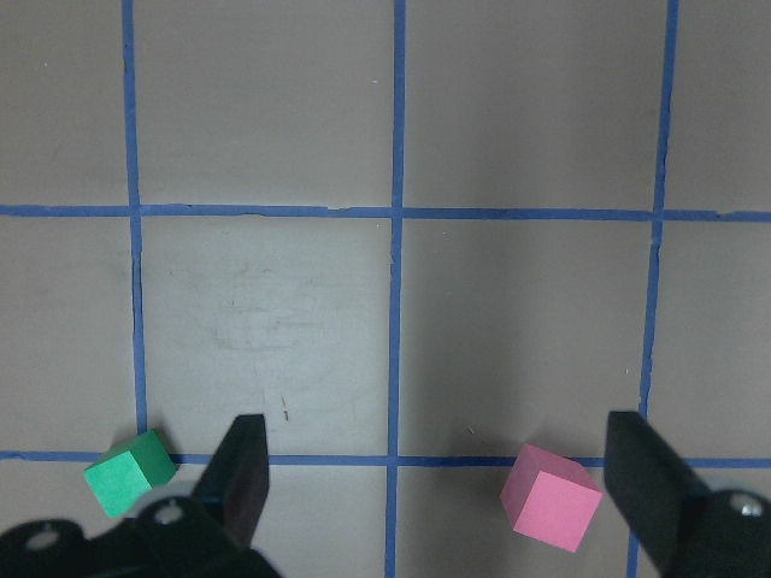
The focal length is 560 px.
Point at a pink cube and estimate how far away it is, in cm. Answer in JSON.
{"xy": [549, 496], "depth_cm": 47.9}
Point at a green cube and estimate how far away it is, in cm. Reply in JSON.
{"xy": [137, 466], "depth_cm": 48.3}
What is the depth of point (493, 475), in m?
0.541
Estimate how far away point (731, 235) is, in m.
0.516
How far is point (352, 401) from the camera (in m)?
0.532
